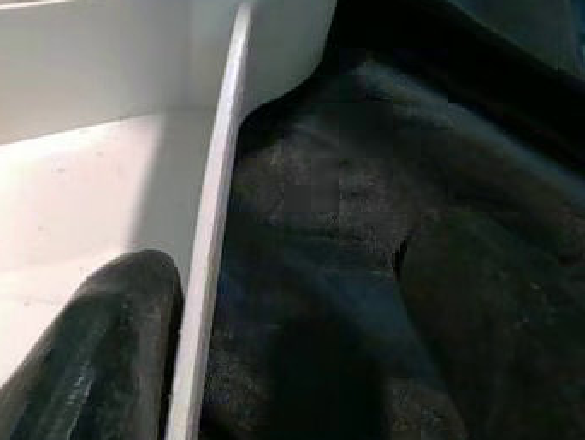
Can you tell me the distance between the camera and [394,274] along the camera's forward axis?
142mm

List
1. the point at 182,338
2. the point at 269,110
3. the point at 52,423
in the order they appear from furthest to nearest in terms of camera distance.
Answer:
1. the point at 269,110
2. the point at 182,338
3. the point at 52,423

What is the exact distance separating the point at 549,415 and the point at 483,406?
0.012 meters

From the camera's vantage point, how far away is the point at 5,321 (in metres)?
0.136

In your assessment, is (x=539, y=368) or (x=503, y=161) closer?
(x=539, y=368)

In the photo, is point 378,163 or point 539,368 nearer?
point 539,368

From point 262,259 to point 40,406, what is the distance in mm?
82

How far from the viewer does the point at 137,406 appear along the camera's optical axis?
0.070 metres

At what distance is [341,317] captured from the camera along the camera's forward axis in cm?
13.3

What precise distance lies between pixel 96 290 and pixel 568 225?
111 millimetres

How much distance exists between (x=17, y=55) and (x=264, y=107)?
0.059 meters

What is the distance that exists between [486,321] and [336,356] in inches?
1.99

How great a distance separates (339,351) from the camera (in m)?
0.128

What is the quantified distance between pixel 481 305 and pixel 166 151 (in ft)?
0.322

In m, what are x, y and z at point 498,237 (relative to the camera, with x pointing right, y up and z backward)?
(0.026, -0.002, -0.090)

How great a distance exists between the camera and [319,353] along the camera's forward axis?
0.418ft

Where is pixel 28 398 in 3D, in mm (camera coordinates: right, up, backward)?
(-25, -17, -64)

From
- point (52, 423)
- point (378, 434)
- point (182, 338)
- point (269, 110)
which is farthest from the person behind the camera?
point (269, 110)

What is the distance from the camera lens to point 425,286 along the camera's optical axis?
0.322 ft

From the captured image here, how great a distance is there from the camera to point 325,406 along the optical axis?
121 mm

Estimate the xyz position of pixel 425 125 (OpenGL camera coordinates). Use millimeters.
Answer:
(31, 22, -166)

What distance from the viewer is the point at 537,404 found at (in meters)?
0.070

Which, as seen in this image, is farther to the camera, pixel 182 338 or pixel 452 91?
pixel 452 91
